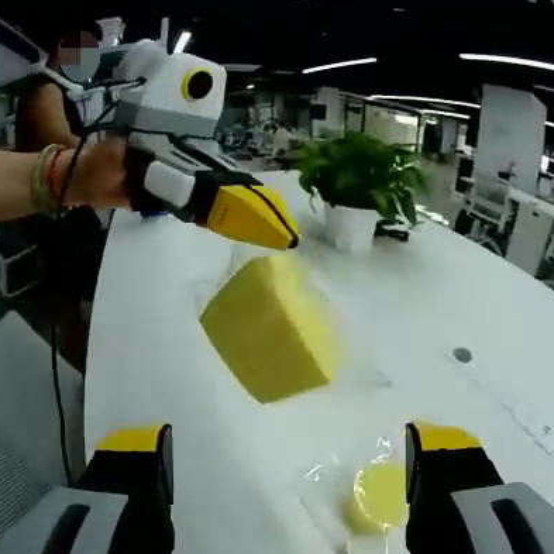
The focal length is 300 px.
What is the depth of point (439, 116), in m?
4.300
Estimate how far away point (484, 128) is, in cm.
367.0
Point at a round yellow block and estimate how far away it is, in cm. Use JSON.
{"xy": [375, 506], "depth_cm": 22.9}
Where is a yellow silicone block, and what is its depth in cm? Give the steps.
Location: (268, 326)
Edges: (236, 274), (311, 388)
Apparent size = sqrt((311 - 236)^2 + (388 - 274)^2) = 136 px
Real size ≈ 8.6 cm
Depth = focal length * real size / apparent size = 300 * 8.6 / 136 = 19.0 cm
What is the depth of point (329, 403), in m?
0.385
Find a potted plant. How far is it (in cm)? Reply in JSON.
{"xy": [365, 178], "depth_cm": 64.5}
